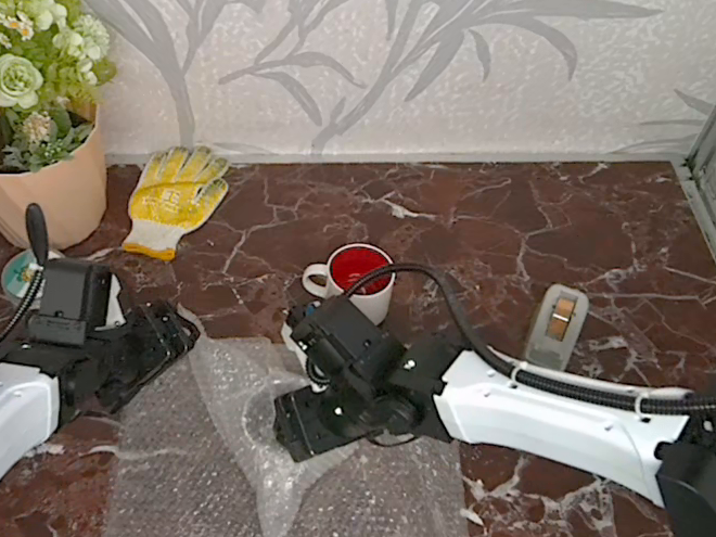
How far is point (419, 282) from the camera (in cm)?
109.0
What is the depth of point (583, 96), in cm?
118.9
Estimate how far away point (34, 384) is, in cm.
61.8
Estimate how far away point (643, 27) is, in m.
1.096
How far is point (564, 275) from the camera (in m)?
1.103
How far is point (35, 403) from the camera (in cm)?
59.9
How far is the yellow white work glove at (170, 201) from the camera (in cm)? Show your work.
True size ≈ 12.5 cm
Edge pixels: (132, 188), (209, 214)
Apparent size = √((209 - 132)² + (214 - 188)²) = 81 px
Focal length ≈ 800 px
Distance = focal length · true size / apparent size = 800 · 12.5 / 81 = 123.5 cm
